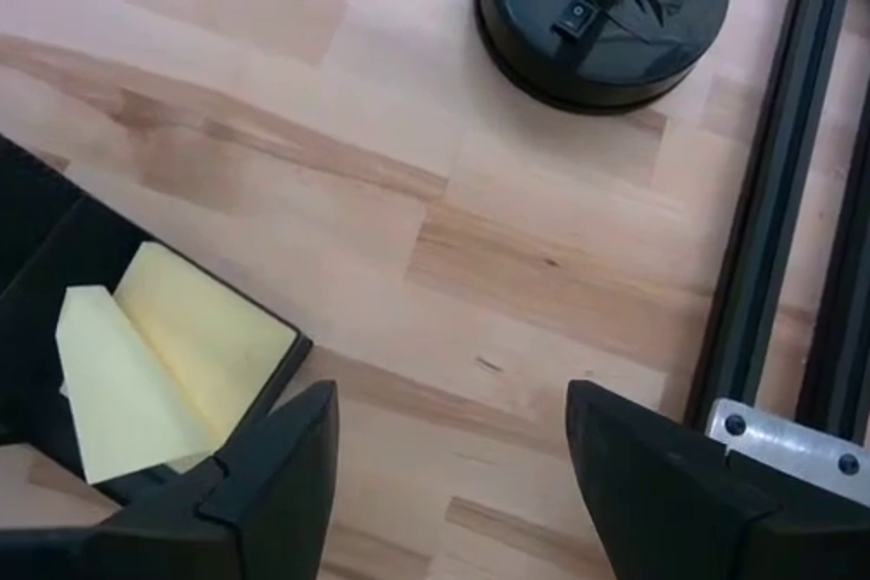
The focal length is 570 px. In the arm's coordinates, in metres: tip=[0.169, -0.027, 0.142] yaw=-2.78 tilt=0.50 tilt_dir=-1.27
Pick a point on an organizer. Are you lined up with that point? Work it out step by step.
Organizer: pixel (33, 240)
Going straight down, the gripper lands at: (424, 394)
Offset right in the picture ≈ -0.151 m
Offset up in the picture ≈ 0.058 m
Picture right, in the arm's axes = (cos(yaw), sin(yaw)) = (cos(-2.78), sin(-2.78)) = (-0.935, -0.354)
Picture up, in the arm's axes = (-sin(yaw), cos(yaw)) = (0.354, -0.935)
Move = offset right × picture right + offset up × picture up = -0.151 × (-0.935, -0.354) + 0.058 × (0.354, -0.935) = (0.162, -0.001) m
Goal = tip + move = (0.169, -0.027) + (0.162, -0.001) = (0.331, -0.028) m
Length of the move = √(0.162² + (-0.001)²) = 0.162 m
Lined up (within 0.02 m)? 0.162 ≥ 0.02, so no
